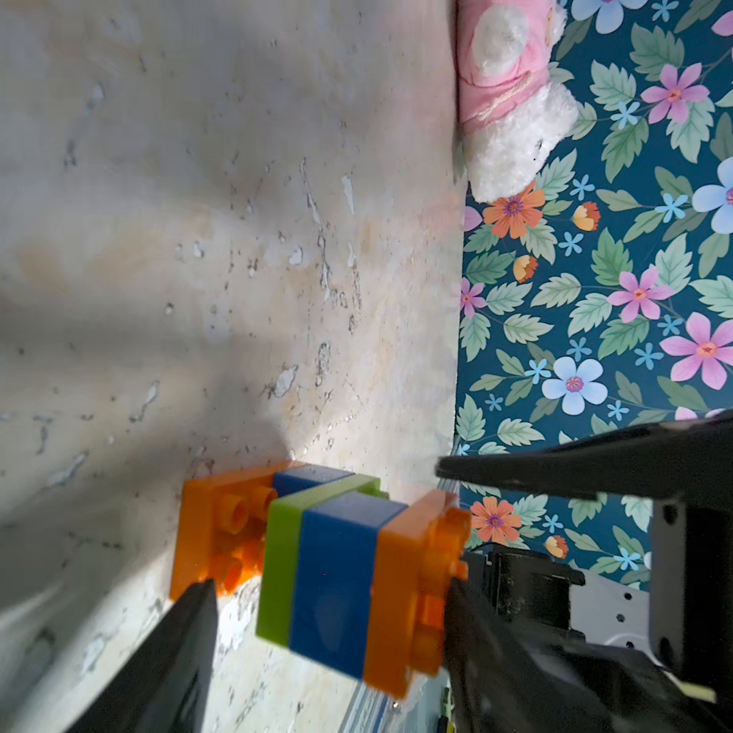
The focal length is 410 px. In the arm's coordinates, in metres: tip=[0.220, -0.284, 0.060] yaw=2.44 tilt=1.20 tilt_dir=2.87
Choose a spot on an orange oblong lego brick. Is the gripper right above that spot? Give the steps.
Orange oblong lego brick: pixel (424, 536)
Where the gripper would land: (336, 600)
Offset right in the picture ≈ 0.007 m
Offset up in the picture ≈ 0.015 m
Picture right, in the arm's axes = (cos(yaw), sin(yaw)) = (cos(2.44), sin(2.44)) = (-0.764, 0.645)
Picture up, in the arm's axes = (-sin(yaw), cos(yaw)) = (-0.645, -0.764)
Move = offset right × picture right + offset up × picture up = 0.007 × (-0.764, 0.645) + 0.015 × (-0.645, -0.764) = (-0.015, -0.007) m
Goal = tip + move = (0.220, -0.284) + (-0.015, -0.007) = (0.205, -0.291) m
Distance to move = √((-0.015)² + (-0.007)²) = 0.017 m
Lined up (within 0.02 m)? 0.017 < 0.02, so yes
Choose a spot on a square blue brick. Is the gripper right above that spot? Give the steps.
Square blue brick: pixel (342, 525)
Where the gripper would land: (336, 600)
Offset right in the picture ≈ 0.001 m
Offset up in the picture ≈ 0.016 m
Picture right, in the arm's axes = (cos(yaw), sin(yaw)) = (cos(2.44), sin(2.44)) = (-0.764, 0.645)
Picture up, in the arm's axes = (-sin(yaw), cos(yaw)) = (-0.645, -0.764)
Move = offset right × picture right + offset up × picture up = 0.001 × (-0.764, 0.645) + 0.016 × (-0.645, -0.764) = (-0.011, -0.012) m
Goal = tip + move = (0.220, -0.284) + (-0.011, -0.012) = (0.209, -0.296) m
Distance to move = √((-0.011)² + (-0.012)²) = 0.016 m
Lined up (within 0.02 m)? 0.016 < 0.02, so yes
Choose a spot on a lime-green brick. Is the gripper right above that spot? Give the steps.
Lime-green brick: pixel (285, 512)
Where the gripper would land: (336, 600)
Offset right in the picture ≈ 0.000 m
Offset up in the picture ≈ 0.017 m
Picture right, in the arm's axes = (cos(yaw), sin(yaw)) = (cos(2.44), sin(2.44)) = (-0.764, 0.645)
Picture up, in the arm's axes = (-sin(yaw), cos(yaw)) = (-0.645, -0.764)
Move = offset right × picture right + offset up × picture up = 0.000 × (-0.764, 0.645) + 0.017 × (-0.645, -0.764) = (-0.011, -0.013) m
Goal = tip + move = (0.220, -0.284) + (-0.011, -0.013) = (0.209, -0.297) m
Distance to move = √((-0.011)² + (-0.013)²) = 0.017 m
Lined up (within 0.02 m)? 0.017 < 0.02, so yes
